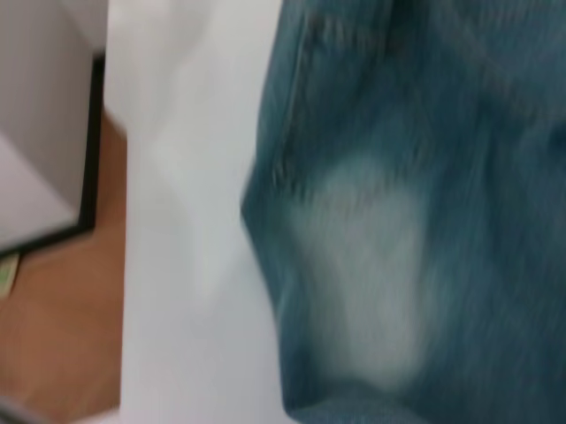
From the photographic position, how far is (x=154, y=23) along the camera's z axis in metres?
0.572

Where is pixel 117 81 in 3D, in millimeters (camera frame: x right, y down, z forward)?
(-168, -129, 527)

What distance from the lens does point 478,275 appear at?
31.2cm

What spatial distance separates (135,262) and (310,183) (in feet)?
0.451

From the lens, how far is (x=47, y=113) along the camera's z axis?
1468 mm

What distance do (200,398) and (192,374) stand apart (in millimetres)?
16

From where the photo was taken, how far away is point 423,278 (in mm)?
318

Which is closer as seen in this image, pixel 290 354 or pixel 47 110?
pixel 290 354

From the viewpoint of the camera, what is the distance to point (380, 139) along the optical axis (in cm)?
37.4

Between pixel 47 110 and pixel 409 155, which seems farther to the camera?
pixel 47 110

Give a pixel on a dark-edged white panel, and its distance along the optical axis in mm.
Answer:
(36, 176), 1348 mm

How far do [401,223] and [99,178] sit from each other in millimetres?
1435

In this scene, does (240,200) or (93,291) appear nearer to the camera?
(240,200)

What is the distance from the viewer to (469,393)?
280mm

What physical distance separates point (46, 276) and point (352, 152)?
1.311 meters

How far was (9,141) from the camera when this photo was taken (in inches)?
49.81

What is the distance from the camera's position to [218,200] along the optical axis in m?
0.399

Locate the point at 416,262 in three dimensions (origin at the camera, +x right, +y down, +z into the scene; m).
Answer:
(0.078, 0.030, 0.325)
